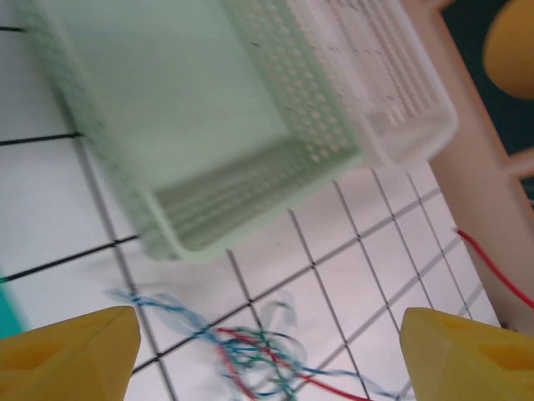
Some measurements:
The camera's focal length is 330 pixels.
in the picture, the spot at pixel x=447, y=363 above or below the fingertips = below
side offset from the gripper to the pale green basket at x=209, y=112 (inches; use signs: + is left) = 2.6
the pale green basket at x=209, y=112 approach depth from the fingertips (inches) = 11.9
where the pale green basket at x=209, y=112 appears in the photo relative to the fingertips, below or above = above
